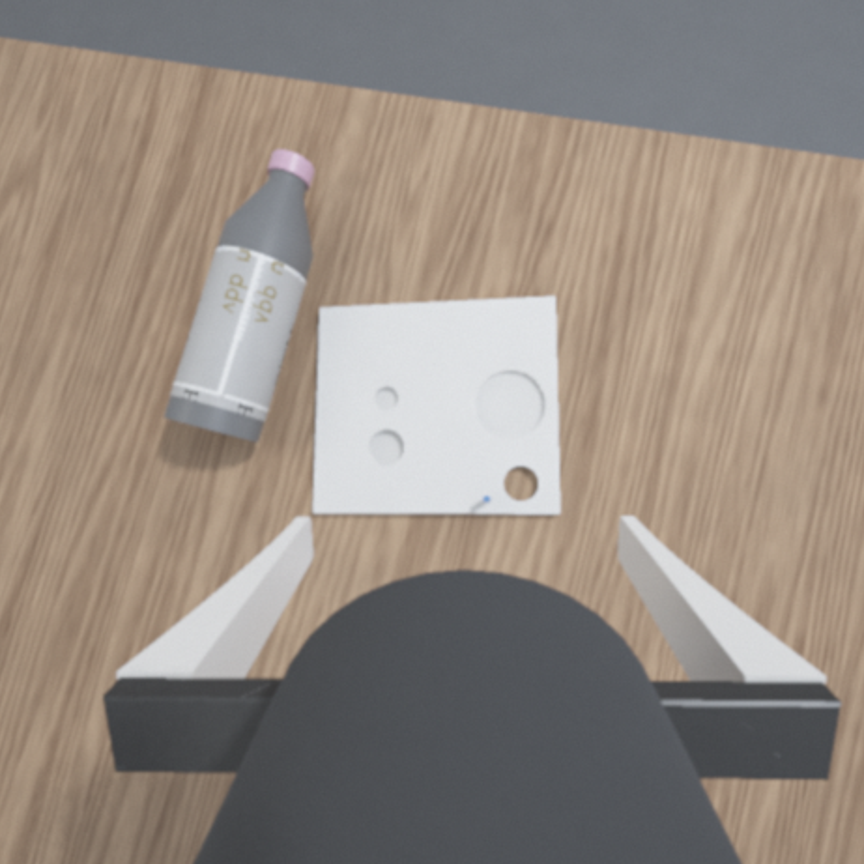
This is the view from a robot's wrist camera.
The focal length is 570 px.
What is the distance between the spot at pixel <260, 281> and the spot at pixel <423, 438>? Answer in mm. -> roughly 146 millimetres
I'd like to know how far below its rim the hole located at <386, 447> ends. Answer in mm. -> roughly 7 millimetres
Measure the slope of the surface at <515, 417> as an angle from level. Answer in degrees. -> roughly 0°
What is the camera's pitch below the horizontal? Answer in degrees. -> roughly 77°
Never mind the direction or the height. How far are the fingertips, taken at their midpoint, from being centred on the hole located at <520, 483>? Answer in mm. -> roughly 31 millimetres
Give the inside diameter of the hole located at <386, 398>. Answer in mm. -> roughly 17 millimetres
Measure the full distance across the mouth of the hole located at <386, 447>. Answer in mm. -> roughly 25 millimetres
